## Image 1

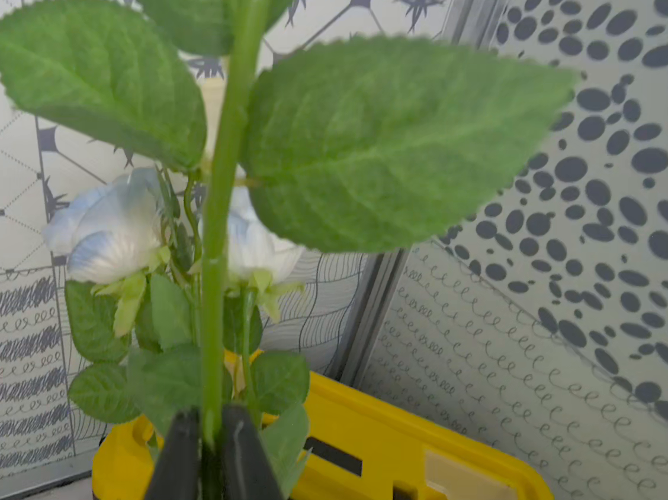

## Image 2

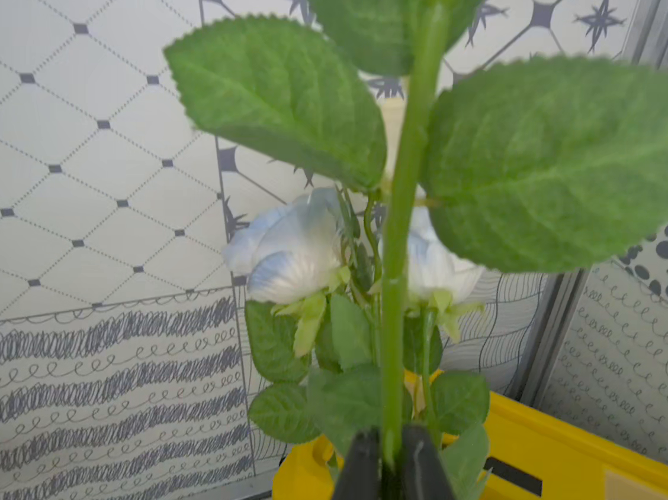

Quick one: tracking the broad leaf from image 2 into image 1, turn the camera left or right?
left
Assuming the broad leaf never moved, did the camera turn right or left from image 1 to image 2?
left
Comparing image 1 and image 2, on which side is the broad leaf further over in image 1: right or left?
left
